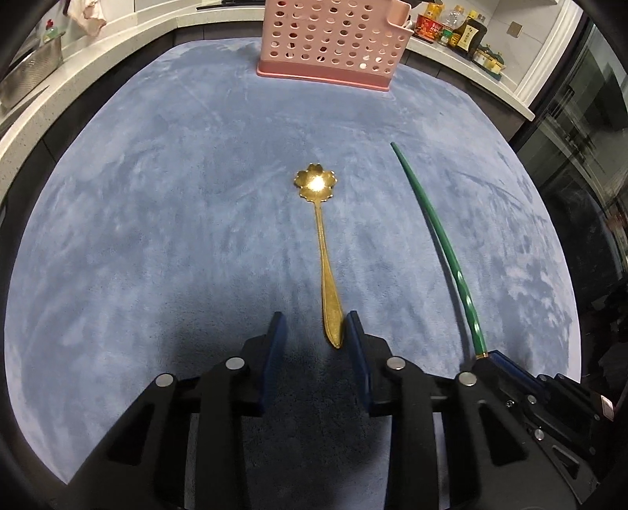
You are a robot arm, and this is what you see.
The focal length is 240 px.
Find the depth of point (508, 158). [inches]
Answer: Approx. 11.4 inches
Looking at this photo, what's the depth of point (504, 144)? [inches]
Answer: Approx. 12.6 inches
point (114, 325) further than 2 inches from cam
Answer: Yes
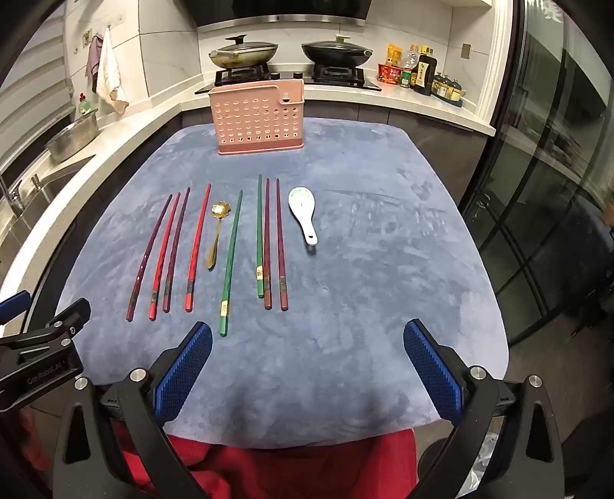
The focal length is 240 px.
Find the depth of point (167, 184). [inches]
Answer: Approx. 15.6 inches
Looking at this photo, what's the depth of point (333, 360)? [inches]
Answer: Approx. 8.5 inches
point (399, 113) further than 20 inches from cam
Answer: Yes
